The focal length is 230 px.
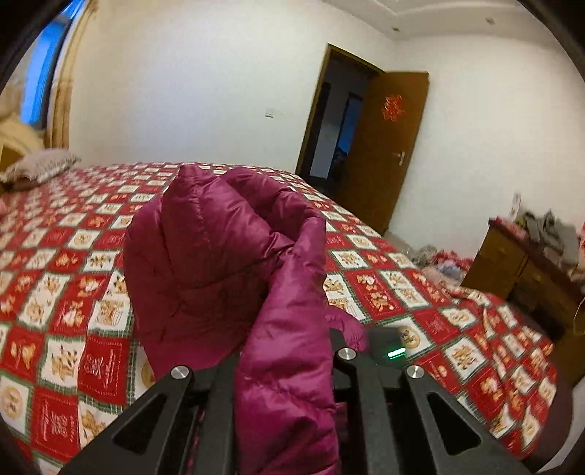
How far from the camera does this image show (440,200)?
5.738ft

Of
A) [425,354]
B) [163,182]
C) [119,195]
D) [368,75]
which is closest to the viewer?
[425,354]

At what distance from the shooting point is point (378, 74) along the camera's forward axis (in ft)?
6.766

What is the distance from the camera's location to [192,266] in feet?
0.394

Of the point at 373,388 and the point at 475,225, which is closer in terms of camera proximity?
the point at 373,388

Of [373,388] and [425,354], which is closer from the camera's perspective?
[373,388]

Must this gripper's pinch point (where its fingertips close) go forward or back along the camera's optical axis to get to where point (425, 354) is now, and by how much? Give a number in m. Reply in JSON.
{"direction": "forward", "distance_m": 0.185}

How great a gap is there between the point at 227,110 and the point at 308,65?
1015mm

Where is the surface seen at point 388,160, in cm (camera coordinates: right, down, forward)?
(103.1, -101.1, 219.9)

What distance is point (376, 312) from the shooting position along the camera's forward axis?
396 mm

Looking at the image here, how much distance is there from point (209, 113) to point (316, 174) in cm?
291.1

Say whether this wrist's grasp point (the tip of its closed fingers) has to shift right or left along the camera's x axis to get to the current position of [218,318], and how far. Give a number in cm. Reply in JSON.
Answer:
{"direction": "left", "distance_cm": 4.7}

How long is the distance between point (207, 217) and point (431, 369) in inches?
15.30

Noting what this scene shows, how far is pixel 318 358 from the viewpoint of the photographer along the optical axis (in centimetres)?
7.3

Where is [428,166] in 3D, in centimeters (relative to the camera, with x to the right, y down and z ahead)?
(132.0, -84.6, 184.0)

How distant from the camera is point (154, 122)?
1545mm

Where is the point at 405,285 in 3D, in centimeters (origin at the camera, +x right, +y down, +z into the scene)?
(27.0, 8.3, 50.4)

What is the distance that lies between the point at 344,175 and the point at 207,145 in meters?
1.814

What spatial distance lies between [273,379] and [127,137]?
94.39 inches

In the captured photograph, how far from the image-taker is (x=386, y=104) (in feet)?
6.750

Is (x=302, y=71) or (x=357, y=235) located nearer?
(x=357, y=235)

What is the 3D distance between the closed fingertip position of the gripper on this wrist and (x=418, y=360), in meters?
0.306

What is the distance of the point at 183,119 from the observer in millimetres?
1670

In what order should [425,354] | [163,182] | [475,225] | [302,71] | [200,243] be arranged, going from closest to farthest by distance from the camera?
[200,243] → [425,354] → [163,182] → [475,225] → [302,71]

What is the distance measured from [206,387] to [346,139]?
4.741 m

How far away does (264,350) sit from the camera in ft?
0.231

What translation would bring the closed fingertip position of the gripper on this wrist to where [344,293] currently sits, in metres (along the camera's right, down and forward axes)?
(0.098, 0.048, 0.299)
